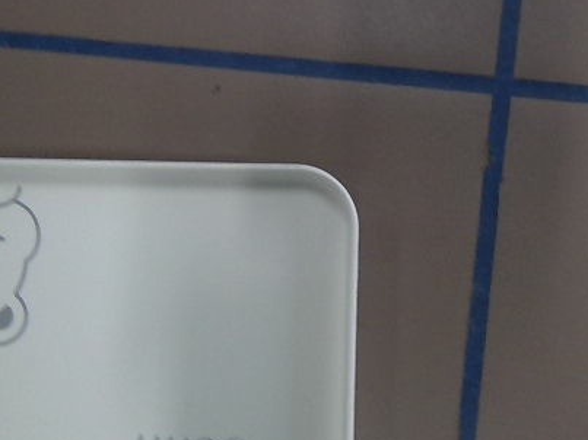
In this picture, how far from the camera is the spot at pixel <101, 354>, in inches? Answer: 15.1 in.
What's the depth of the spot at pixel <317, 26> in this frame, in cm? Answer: 38.6 cm.
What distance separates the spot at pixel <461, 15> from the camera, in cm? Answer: 37.7 cm.
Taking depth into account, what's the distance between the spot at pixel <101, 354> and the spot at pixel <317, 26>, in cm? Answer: 22.3 cm.
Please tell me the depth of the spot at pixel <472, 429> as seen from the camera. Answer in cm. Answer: 35.6 cm.
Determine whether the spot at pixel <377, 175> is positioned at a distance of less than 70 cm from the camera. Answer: Yes.
